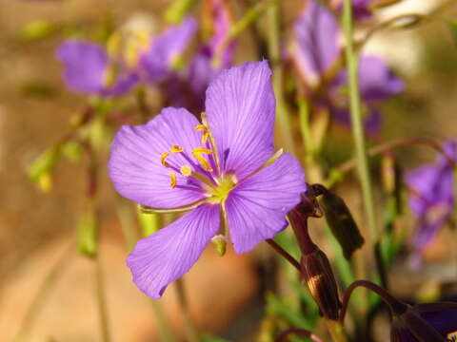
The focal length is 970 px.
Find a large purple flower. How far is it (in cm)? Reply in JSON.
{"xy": [208, 175], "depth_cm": 13.3}
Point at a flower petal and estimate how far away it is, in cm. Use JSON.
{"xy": [242, 117], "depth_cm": 12.5}
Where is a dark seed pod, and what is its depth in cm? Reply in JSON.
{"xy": [340, 220], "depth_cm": 12.5}
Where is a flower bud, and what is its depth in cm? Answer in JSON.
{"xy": [321, 283], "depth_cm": 11.5}
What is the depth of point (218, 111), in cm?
12.8
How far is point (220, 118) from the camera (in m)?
0.128
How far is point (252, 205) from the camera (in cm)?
11.8
